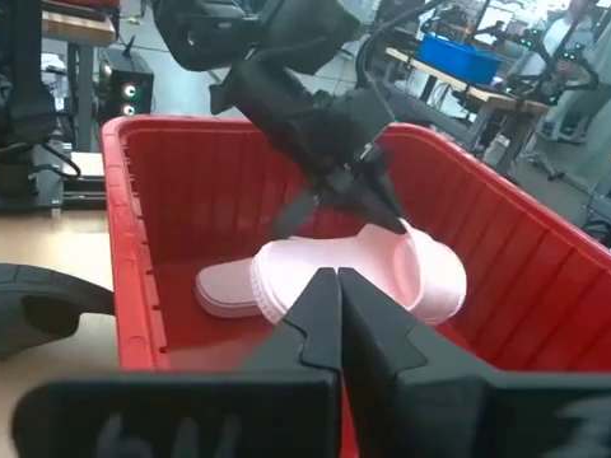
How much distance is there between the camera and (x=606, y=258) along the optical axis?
399 mm

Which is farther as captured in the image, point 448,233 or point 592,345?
point 448,233

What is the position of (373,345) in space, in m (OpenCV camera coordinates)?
(0.011, 0.019, 0.068)

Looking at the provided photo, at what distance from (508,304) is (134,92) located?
2.694m

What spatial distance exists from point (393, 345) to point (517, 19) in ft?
16.015

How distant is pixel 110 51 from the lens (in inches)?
110.09

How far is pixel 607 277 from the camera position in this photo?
0.396 m

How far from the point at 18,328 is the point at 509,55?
4.317m

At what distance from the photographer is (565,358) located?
43.6 cm

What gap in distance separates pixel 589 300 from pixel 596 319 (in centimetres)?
1.9

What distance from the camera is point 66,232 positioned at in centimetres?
56.6

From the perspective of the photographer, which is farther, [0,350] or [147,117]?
[147,117]

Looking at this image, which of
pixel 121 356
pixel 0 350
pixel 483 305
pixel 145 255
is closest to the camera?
pixel 121 356

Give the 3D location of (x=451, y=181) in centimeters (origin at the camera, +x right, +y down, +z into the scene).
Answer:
(19.8, -6.5, 56.3)

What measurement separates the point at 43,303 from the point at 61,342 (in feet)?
0.353

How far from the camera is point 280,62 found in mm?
340

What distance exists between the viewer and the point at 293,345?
0.065 metres

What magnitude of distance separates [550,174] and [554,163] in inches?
9.75

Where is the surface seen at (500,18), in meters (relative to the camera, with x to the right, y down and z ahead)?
(1.920, -2.075, 4.055)

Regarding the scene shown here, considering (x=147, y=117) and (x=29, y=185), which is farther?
(x=29, y=185)

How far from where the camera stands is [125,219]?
296 mm

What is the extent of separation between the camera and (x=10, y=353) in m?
0.365

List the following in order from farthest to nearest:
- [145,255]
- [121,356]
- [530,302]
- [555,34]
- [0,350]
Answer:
[555,34] > [530,302] > [0,350] > [145,255] > [121,356]
